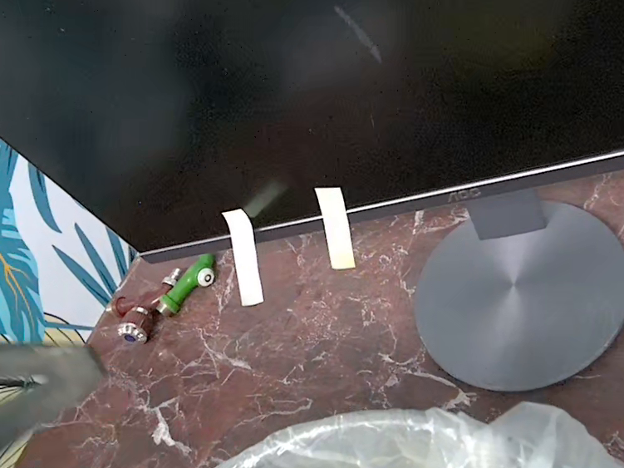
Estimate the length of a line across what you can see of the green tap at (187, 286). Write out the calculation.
Actual span ~ 9.1 cm
Edges: (162, 311), (213, 262)
Span in the image = sqrt((213 - 162)**2 + (311 - 262)**2) = 71 px
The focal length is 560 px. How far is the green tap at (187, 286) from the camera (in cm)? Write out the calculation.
Distance from the camera = focal length * actual span / span in the image = 560 * 9.1 / 71 = 71.8 cm
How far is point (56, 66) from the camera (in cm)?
35.0
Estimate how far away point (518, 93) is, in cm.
31.9
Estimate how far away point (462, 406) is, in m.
0.496
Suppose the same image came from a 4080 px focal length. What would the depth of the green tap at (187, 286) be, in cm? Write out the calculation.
Distance from the camera = focal length * actual span / span in the image = 4080 * 9.1 / 71 = 522.9 cm
